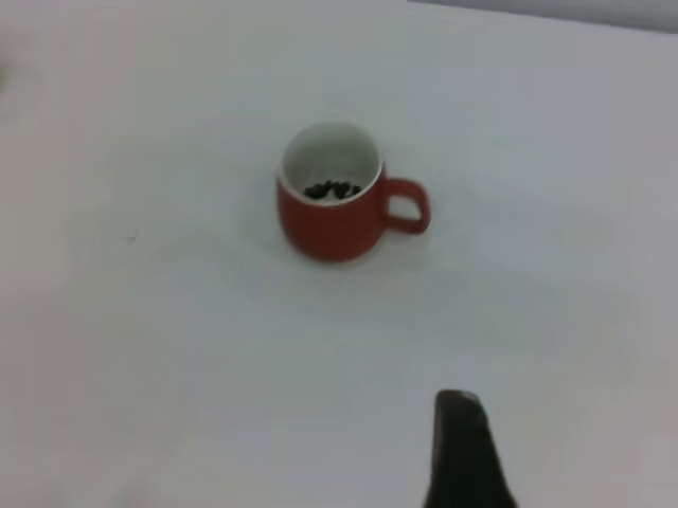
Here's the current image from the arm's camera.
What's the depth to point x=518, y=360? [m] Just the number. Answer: 0.489
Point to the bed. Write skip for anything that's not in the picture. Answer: skip
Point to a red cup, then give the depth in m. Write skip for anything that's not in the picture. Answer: x=331, y=217, 0.477 metres
